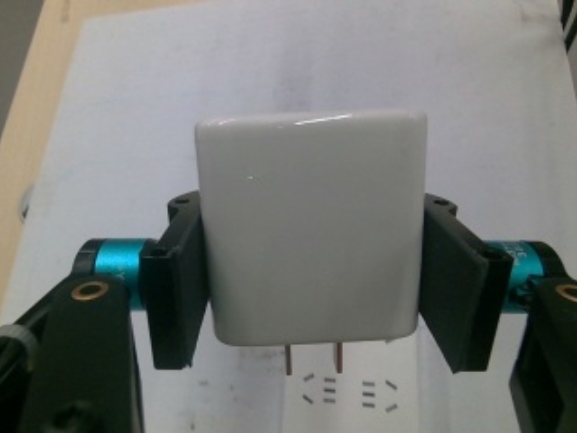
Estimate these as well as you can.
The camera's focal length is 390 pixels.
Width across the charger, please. 4.8cm
